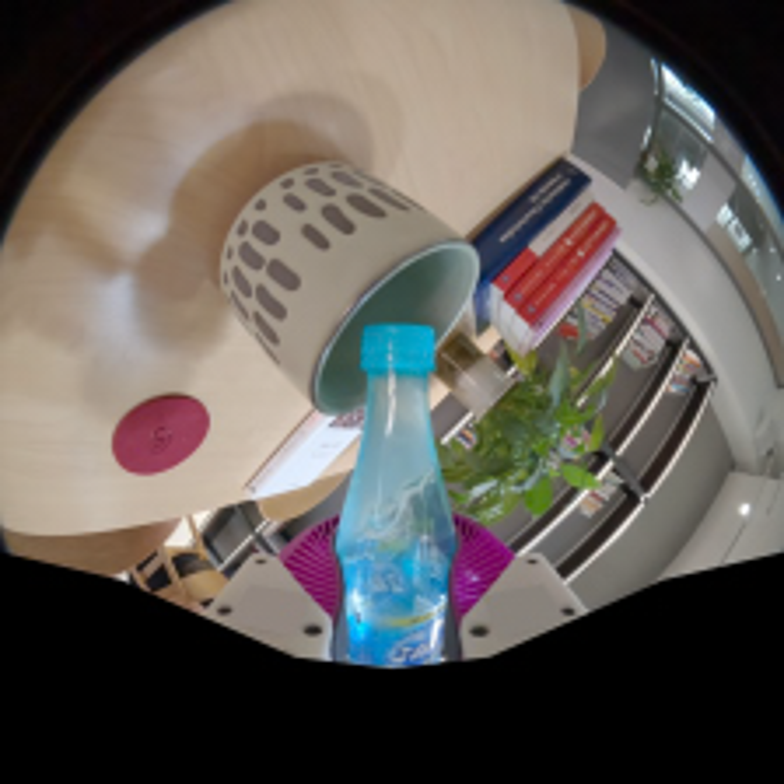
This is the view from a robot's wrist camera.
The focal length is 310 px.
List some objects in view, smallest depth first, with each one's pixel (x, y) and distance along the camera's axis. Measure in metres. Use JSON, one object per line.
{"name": "white spotted pot", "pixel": [327, 250], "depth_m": 0.088}
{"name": "red round coaster", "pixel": [162, 432], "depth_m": 0.171}
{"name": "dark blue book", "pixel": [547, 197], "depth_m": 0.267}
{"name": "red book", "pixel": [558, 253], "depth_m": 0.278}
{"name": "red book", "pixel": [558, 281], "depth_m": 0.280}
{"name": "wooden chair", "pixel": [183, 575], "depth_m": 1.033}

